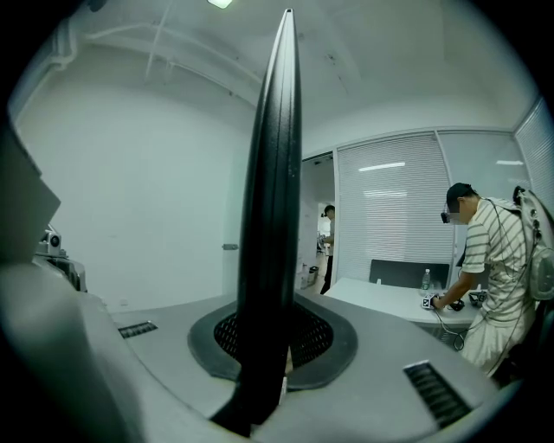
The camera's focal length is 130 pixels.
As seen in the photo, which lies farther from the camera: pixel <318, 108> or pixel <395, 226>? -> Pixel <318, 108> is further away.
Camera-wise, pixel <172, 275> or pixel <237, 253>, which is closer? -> Closer: pixel <172, 275>
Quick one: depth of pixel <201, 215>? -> 132.6 cm.
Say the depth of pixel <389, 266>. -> Its depth is about 102.9 cm.
